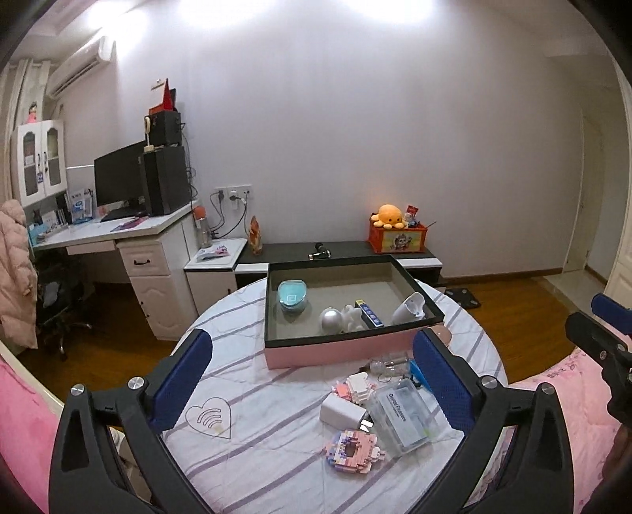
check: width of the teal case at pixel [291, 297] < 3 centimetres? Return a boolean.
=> false
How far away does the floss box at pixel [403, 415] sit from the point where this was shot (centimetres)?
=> approximately 22.0 centimetres
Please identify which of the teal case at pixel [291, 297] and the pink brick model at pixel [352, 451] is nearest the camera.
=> the pink brick model
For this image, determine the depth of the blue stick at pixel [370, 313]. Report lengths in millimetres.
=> approximately 411 millimetres
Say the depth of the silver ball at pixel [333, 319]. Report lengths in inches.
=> approximately 14.8 inches
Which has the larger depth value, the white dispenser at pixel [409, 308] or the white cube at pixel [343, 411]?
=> the white dispenser
